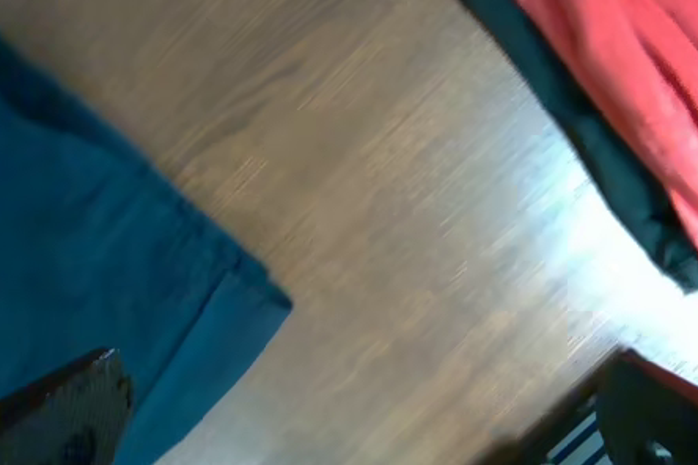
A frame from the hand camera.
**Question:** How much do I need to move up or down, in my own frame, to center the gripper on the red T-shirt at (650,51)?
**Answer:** On the wrist cam picture, the red T-shirt at (650,51) is away from where the fingers aim, vertically, by 1.8 cm up.

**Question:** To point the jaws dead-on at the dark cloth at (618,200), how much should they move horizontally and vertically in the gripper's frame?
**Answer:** Aligning the claw with the dark cloth at (618,200) in the gripper's own frame takes 18.0 cm right and 8.5 cm down.

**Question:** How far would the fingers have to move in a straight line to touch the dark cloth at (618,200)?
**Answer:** The separation between the fingertips and the dark cloth at (618,200) measures 32.2 cm.

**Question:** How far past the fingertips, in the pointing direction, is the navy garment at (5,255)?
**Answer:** Depth-wise, along the approach, the navy garment at (5,255) lies in front of the fingers by 22.8 cm.

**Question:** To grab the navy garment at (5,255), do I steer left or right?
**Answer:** With respect to the fingers, the navy garment at (5,255) is located on the left.

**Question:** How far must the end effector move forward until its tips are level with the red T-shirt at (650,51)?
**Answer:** Only counting the approach direction, the red T-shirt at (650,51) is forward of the fingertip plane by 25.7 cm.

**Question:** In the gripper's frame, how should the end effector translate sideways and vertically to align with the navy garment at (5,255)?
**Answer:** To line the gripper up with the navy garment at (5,255) in its own frame, it should move 25.0 cm left and 11.6 cm down.

